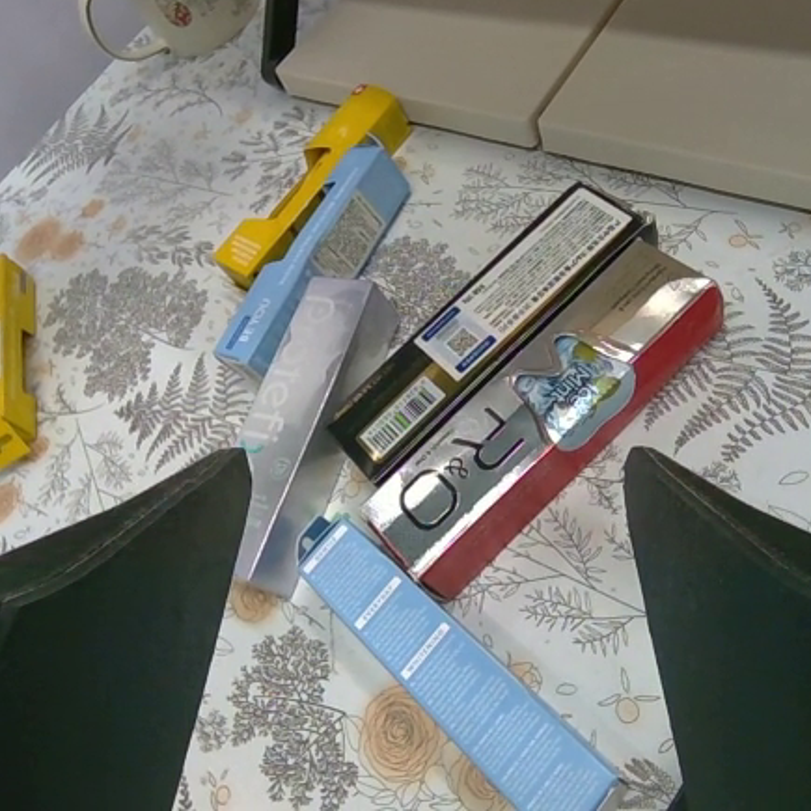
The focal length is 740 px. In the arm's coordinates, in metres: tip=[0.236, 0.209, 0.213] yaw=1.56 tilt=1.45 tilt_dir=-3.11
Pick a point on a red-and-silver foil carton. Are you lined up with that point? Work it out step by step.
Red-and-silver foil carton: at (590, 383)
Spot straight below the gripper: (599, 657)
Offset right in the picture ≈ 0.015 m
Offset up in the picture ≈ 0.106 m
Picture right, in the arm's axes = (cos(yaw), sin(yaw)) = (cos(1.56), sin(1.56)) = (0.011, 1.000)
Picture up, in the arm's axes = (-sin(yaw), cos(yaw)) = (-1.000, 0.011)
Move = offset right * picture right + offset up * picture up = 0.015 * (0.011, 1.000) + 0.106 * (-1.000, 0.011) = (-0.106, 0.016) m
Goal = tip + move = (0.236, 0.209) + (-0.106, 0.016) = (0.130, 0.225) m
Distance to move = sqrt((-0.106)^2 + 0.016^2) = 0.107 m
Lined up (within 0.02 m)? 0.107 >= 0.02, so no
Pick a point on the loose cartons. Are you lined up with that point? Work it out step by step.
Loose cartons: at (332, 243)
Spot straight below the gripper: (599, 657)
Offset right in the picture ≈ -0.125 m
Offset up in the picture ≈ 0.235 m
Picture right, in the arm's axes = (cos(yaw), sin(yaw)) = (cos(1.56), sin(1.56)) = (0.011, 1.000)
Picture up, in the arm's axes = (-sin(yaw), cos(yaw)) = (-1.000, 0.011)
Move = offset right * picture right + offset up * picture up = -0.125 * (0.011, 1.000) + 0.235 * (-1.000, 0.011) = (-0.236, -0.122) m
Goal = tip + move = (0.236, 0.209) + (-0.236, -0.122) = (0.000, 0.087) m
Distance to move = sqrt((-0.236)^2 + (-0.122)^2) = 0.266 m
Lined up (within 0.02 m)? 0.266 >= 0.02, so no
